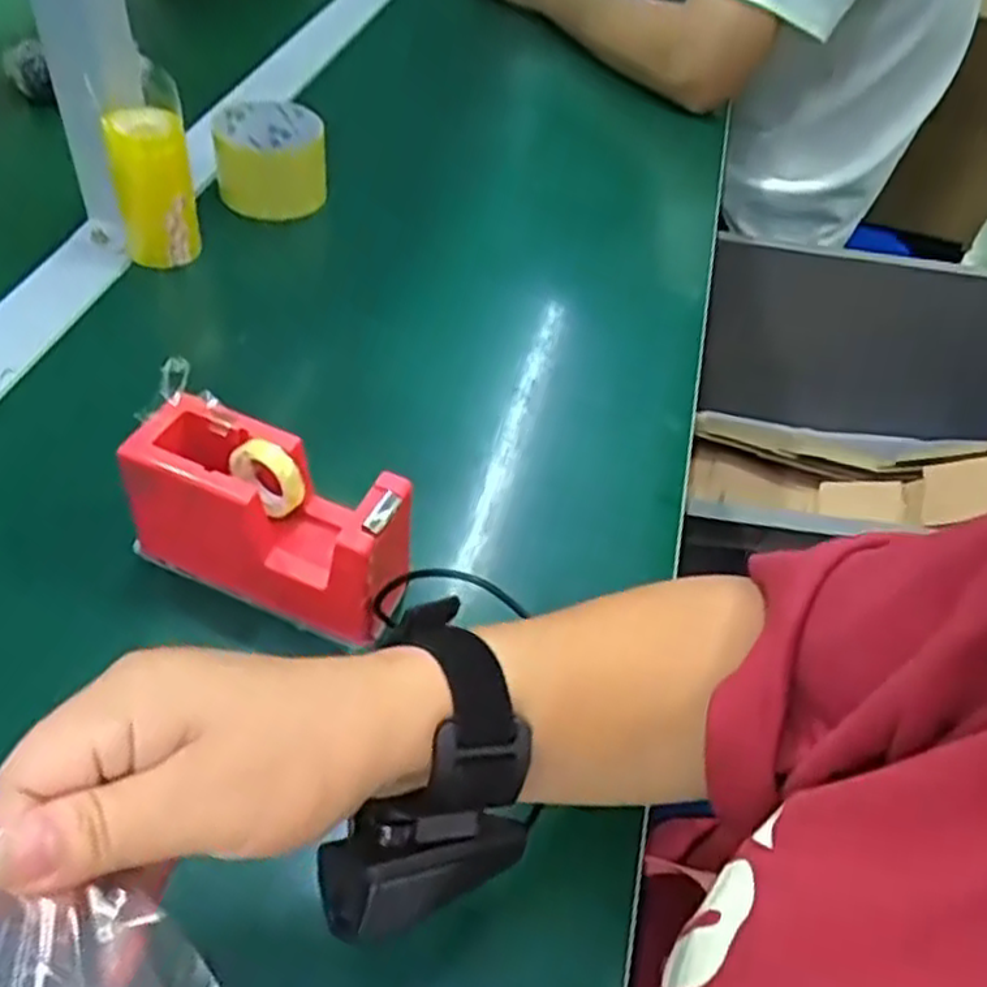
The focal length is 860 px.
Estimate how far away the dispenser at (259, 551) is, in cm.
41.4
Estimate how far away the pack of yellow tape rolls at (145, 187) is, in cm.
59.1
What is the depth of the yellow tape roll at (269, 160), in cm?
68.4
